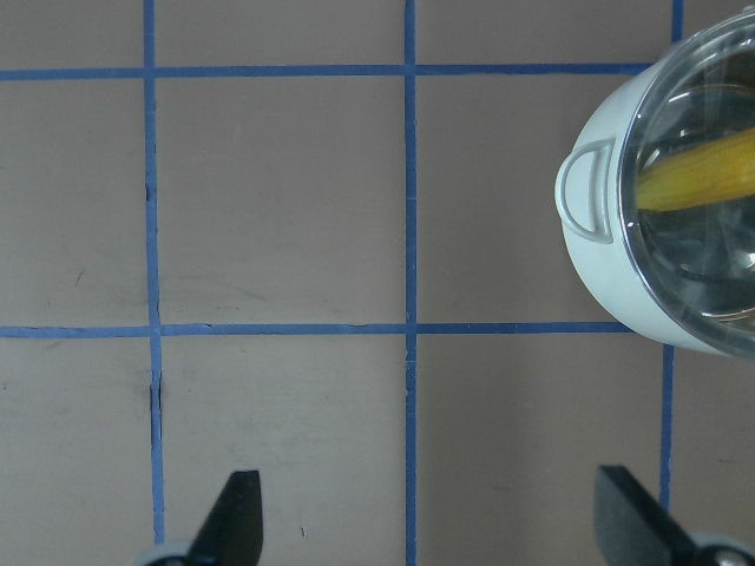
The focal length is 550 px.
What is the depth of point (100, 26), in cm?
49.7
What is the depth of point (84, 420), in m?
0.515
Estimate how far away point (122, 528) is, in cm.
51.9
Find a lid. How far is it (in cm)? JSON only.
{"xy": [688, 152], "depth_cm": 42.6}
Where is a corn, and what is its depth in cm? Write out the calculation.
Pixel: (709, 173)
Edges: (691, 149), (705, 204)
Apparent size = sqrt((705 - 691)^2 + (204 - 149)^2) = 57 px
Actual size ≈ 4.4 cm
Distance = focal length * actual size / apparent size = 550 * 4.4 / 57 = 42.5 cm
